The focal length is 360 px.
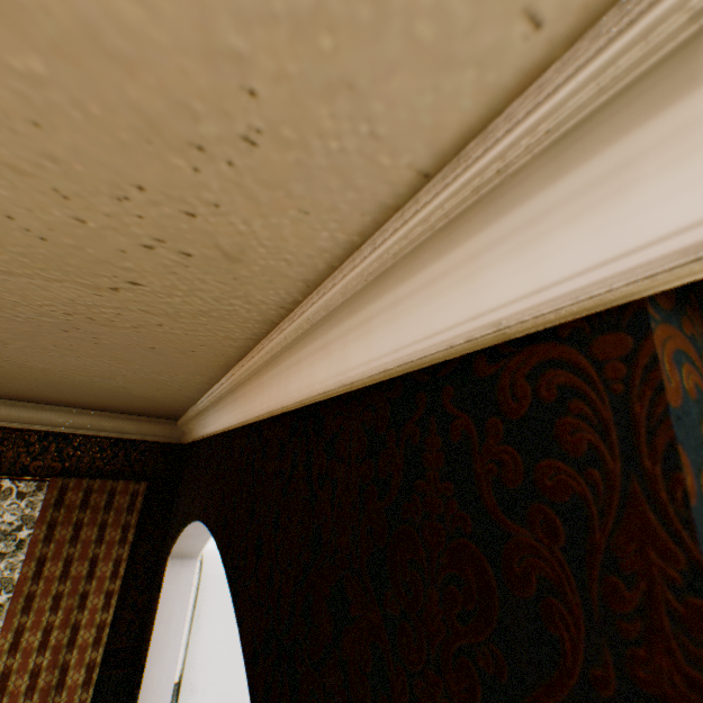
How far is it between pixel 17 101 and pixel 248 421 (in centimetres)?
125

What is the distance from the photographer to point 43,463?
3.17 m

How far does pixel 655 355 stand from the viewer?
33 centimetres

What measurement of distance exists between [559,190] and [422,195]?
7.3 inches

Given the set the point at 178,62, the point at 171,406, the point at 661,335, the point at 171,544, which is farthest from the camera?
the point at 171,544

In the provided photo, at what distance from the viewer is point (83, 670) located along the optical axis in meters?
2.91

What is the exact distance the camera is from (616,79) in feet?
1.03

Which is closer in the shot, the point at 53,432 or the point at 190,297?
the point at 190,297

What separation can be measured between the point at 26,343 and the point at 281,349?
1126mm

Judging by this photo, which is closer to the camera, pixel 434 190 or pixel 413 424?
pixel 434 190

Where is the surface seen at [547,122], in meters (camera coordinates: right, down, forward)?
(0.20, -0.23, 0.36)

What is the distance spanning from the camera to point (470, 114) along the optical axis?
0.41 m

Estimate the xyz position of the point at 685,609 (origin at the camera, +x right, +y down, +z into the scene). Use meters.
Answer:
(0.26, 0.20, 0.28)

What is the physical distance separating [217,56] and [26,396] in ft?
11.4

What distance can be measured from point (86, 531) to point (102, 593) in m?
0.53

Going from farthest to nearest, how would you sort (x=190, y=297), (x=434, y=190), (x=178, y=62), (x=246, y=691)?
(x=246, y=691), (x=190, y=297), (x=434, y=190), (x=178, y=62)

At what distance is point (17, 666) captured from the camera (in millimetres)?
2754

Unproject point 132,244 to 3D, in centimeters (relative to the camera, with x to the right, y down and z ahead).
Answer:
(-43, -21, 71)

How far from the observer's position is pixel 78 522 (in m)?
3.10

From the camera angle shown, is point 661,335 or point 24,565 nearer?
point 661,335

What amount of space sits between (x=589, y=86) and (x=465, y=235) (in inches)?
7.6

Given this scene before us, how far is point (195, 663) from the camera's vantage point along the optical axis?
312 cm

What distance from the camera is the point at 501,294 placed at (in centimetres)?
45
